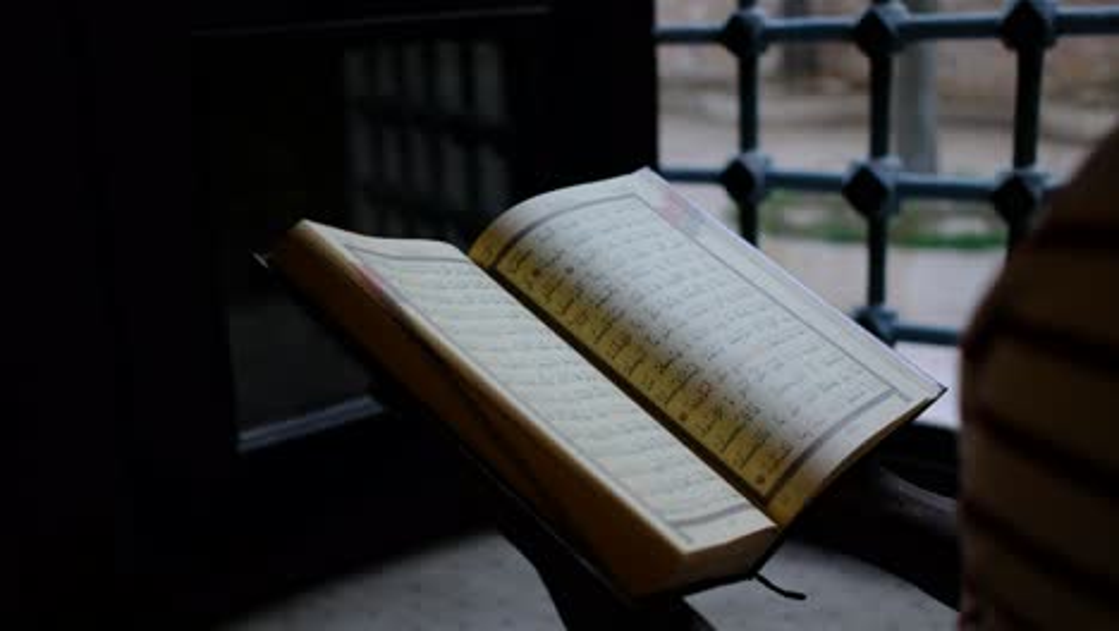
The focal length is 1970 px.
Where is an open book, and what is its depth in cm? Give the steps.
Location: (620, 371)
Edges: (276, 247), (859, 452)
Span in the image = sqrt((859 - 276)^2 + (452 - 247)^2) = 618 px
Physical span: about 29.0 cm
Distance = focal length * physical span / span in the image = 1970 * 29.0 / 618 = 92.4 cm
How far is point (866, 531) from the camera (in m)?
0.947
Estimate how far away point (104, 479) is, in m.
1.335
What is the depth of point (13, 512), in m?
1.299
